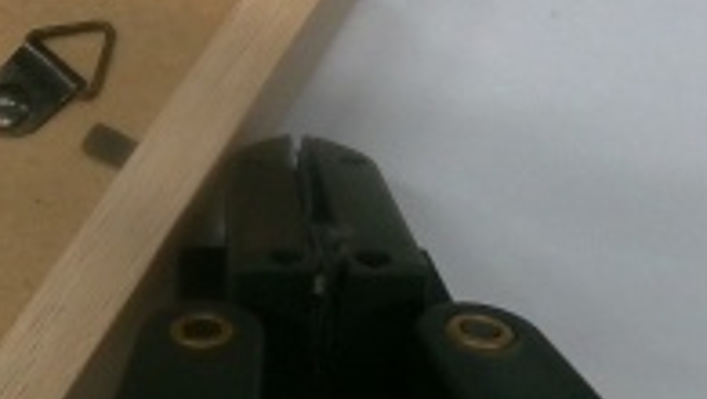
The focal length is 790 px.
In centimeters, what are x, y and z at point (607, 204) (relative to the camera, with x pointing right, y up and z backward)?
(5.2, -0.1, -17.7)

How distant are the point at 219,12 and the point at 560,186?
8.1 cm

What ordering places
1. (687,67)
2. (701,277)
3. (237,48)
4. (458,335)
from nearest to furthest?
(458,335), (237,48), (701,277), (687,67)

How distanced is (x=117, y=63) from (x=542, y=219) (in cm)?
9.3

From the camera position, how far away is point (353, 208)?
0.090 meters

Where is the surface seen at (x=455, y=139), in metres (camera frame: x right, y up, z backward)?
(0.021, 0.013, -0.177)

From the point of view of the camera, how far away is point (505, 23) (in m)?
0.191

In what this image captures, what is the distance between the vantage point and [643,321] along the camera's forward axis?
16.8cm

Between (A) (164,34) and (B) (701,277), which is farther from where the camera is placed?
(B) (701,277)

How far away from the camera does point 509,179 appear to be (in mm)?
176

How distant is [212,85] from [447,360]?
2.67 inches

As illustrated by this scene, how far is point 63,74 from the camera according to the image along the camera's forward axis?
0.428 feet

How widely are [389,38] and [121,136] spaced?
7.7 cm

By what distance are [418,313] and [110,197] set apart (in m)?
0.050

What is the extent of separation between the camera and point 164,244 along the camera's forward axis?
0.350 feet

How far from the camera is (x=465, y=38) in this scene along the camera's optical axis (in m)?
0.188

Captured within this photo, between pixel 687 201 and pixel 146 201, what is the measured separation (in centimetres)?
12.1

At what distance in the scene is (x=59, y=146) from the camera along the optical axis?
0.127 metres

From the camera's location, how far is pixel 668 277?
172mm

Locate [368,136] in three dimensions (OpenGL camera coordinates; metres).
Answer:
(0.002, 0.014, -0.174)

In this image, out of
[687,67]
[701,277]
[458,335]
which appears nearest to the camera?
[458,335]

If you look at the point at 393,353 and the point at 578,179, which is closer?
the point at 393,353

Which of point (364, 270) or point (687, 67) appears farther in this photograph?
point (687, 67)
